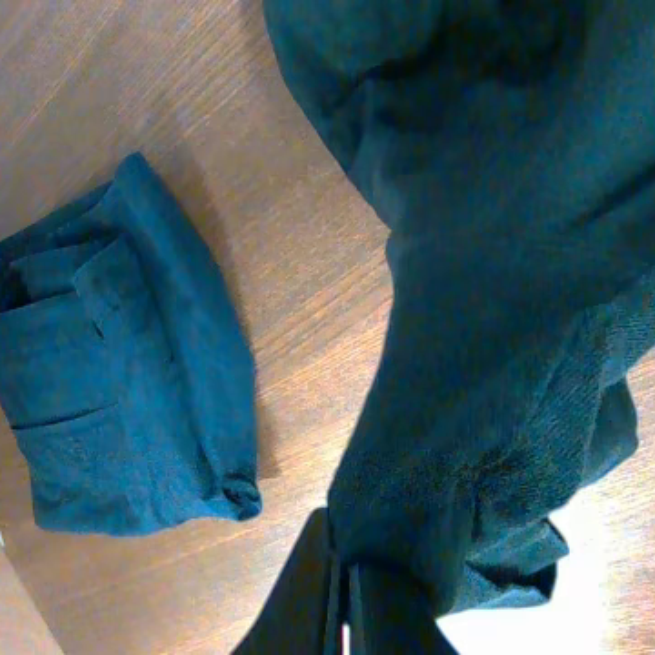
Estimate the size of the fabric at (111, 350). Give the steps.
Actual size: about 26.2 cm
Endpoints: (60, 208), (175, 524)
Size in pixels = sqrt((175 - 60)^2 + (524 - 208)^2) = 336 px
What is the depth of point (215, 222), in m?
0.415
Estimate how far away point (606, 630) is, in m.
0.360
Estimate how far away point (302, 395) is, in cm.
41.9
